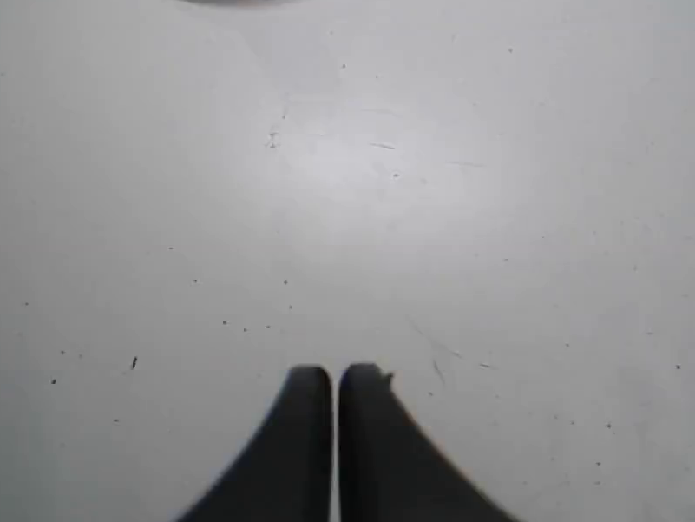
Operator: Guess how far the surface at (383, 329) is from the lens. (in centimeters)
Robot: It's roughly 30.4 centimeters from the lens.
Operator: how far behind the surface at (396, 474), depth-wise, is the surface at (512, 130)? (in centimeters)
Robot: Approximately 24.9 centimeters.
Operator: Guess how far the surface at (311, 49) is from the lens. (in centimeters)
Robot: Roughly 33.8 centimeters from the viewpoint.
